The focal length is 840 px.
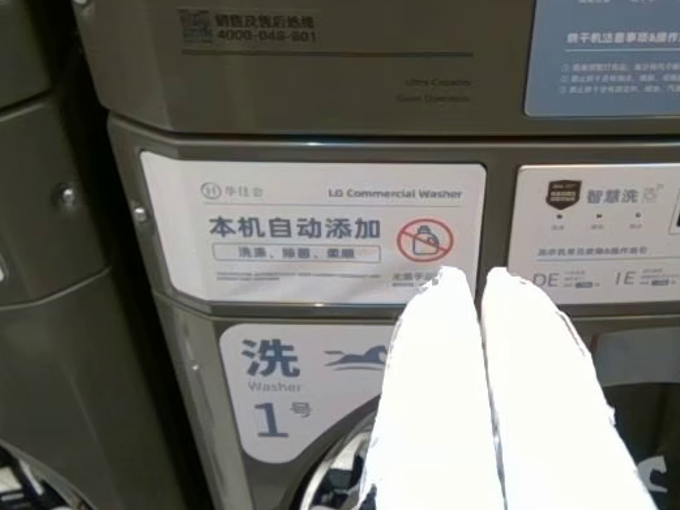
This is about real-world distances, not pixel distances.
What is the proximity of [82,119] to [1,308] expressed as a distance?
0.459 feet

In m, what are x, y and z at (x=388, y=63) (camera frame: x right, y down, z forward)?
(0.024, -0.092, 0.425)

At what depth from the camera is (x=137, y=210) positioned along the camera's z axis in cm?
52.4

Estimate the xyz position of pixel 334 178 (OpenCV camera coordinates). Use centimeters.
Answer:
(-0.3, -4.1, 47.4)

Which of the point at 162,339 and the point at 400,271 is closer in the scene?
the point at 400,271

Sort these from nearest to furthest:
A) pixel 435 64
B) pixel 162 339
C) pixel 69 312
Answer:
pixel 435 64, pixel 69 312, pixel 162 339

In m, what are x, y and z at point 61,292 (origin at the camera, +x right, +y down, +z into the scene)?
(-0.182, 0.026, 0.576)

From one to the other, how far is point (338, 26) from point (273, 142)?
7.6cm

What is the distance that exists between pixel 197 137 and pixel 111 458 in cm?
33.2

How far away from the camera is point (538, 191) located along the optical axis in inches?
18.50

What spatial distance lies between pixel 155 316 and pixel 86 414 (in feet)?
0.301

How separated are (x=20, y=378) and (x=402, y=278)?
0.289 metres

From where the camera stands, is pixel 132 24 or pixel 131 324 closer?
pixel 132 24

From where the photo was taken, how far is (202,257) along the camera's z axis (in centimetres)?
52.0

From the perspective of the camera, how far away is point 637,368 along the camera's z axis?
1.892 feet

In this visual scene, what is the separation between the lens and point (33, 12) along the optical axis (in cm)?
47.4

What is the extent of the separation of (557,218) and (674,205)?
0.215ft

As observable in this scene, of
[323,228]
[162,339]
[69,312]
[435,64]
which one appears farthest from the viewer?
[162,339]

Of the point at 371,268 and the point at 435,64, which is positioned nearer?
the point at 435,64

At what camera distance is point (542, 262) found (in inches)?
19.79

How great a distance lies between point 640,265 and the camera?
1.649 ft

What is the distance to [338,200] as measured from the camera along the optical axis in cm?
48.4

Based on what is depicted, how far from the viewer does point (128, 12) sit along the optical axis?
42.7cm
